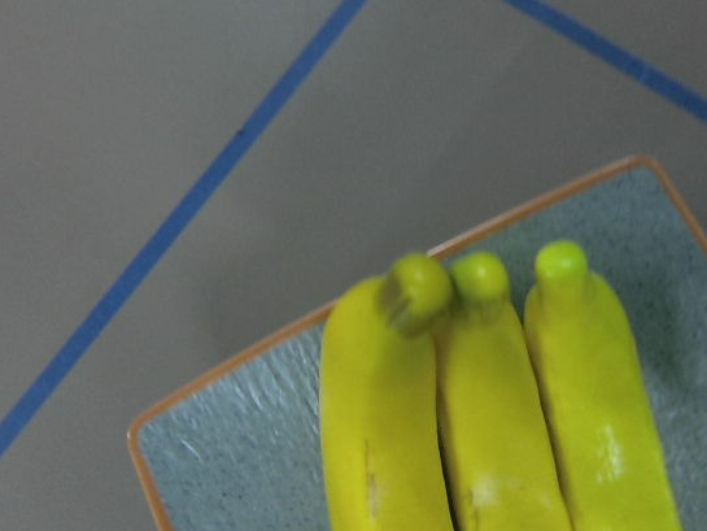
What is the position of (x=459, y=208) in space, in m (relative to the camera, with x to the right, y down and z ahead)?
(0.049, -0.027, 0.279)

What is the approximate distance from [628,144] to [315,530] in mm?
216

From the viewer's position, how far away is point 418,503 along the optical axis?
177mm

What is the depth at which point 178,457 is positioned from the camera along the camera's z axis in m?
0.203

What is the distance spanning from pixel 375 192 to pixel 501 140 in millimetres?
64

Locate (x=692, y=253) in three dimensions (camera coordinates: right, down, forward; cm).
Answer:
(11.7, -0.4, 20.8)

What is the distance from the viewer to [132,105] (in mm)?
298

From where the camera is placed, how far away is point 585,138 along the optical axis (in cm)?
28.1

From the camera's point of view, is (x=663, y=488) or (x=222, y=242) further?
(x=222, y=242)

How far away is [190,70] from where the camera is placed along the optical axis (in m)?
0.300

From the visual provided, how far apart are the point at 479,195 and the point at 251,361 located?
134 millimetres

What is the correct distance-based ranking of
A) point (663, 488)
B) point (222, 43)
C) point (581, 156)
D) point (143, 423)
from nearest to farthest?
point (663, 488) < point (143, 423) < point (581, 156) < point (222, 43)

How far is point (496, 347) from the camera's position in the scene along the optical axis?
174mm

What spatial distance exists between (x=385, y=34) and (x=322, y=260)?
118 millimetres

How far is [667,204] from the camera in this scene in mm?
209

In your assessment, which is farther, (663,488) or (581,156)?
(581,156)

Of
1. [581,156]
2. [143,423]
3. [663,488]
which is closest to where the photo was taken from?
[663,488]

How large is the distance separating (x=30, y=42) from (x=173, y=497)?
24.5 centimetres

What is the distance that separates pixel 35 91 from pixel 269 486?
231 mm

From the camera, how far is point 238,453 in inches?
8.12

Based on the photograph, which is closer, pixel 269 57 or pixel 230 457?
pixel 230 457

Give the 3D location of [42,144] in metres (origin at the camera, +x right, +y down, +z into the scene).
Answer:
(-0.154, -0.060, 0.297)

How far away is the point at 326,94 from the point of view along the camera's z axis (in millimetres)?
293
